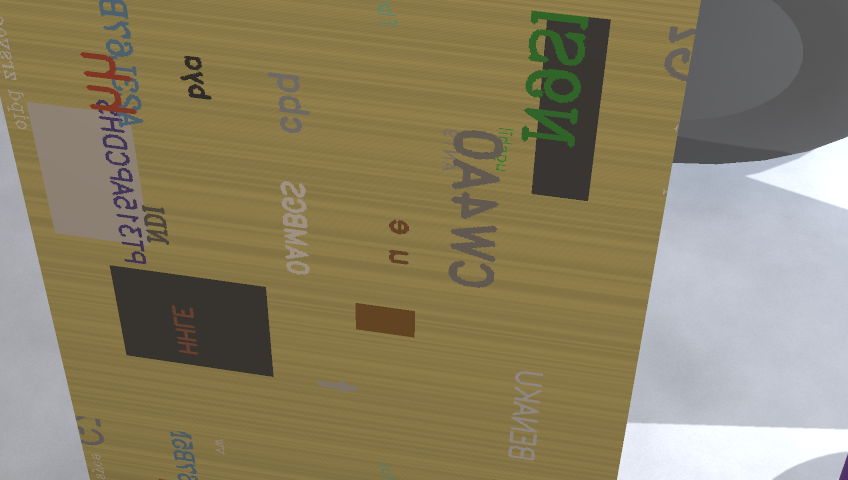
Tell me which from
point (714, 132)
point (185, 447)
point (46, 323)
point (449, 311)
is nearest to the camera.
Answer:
point (449, 311)

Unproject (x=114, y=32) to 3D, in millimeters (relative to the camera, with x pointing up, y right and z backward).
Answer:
(54, -81, -364)

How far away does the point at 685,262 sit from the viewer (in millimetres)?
624

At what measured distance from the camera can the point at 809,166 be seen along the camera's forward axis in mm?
676

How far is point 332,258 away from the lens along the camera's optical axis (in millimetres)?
404

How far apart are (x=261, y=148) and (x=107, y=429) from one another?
0.148 m

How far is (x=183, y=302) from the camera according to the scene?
0.429m

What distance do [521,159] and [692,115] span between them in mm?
350

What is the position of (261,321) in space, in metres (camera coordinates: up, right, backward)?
(-0.025, -0.050, -0.428)

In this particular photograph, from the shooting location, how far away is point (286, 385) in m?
0.446

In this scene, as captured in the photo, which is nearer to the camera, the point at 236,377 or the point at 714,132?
the point at 236,377

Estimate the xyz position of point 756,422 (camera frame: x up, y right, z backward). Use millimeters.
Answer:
(-73, 133, -555)

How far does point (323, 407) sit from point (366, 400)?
1.6cm

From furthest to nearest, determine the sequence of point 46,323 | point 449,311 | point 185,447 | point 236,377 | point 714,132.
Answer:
point 714,132
point 46,323
point 185,447
point 236,377
point 449,311

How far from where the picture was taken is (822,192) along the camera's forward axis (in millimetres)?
661

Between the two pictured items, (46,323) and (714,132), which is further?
(714,132)

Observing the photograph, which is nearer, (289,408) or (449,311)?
(449,311)

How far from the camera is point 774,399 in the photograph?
56.4cm

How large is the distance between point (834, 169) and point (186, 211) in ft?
1.255

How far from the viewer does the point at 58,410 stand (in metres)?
0.554

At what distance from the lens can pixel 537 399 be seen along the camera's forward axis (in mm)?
429

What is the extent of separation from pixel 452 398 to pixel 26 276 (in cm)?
25.5

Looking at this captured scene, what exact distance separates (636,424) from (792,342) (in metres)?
0.085
